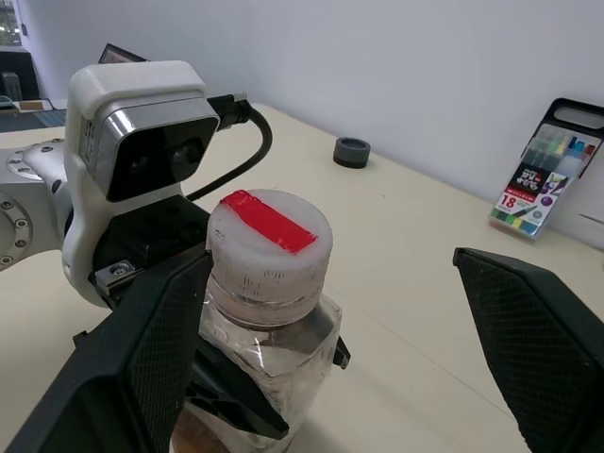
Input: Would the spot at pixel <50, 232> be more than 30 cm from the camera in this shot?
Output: no
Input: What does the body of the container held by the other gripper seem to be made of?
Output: It seems to be made of clear plastic.
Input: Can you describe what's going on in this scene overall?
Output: A white robot arm with a camera and a black gripper is holding a clear container with a whitish lid marked by a red strip. Behind it is a pale tabletop against a light wall, with a roll of dark tape and a case of coloured pens on it. Two dark gripper fingers reach in from the bottom left and the right.
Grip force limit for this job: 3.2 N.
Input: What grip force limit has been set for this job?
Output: 3.2 N
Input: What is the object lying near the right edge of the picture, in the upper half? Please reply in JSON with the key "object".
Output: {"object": "pack of coloured markers"}
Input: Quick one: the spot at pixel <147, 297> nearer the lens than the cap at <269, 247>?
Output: yes
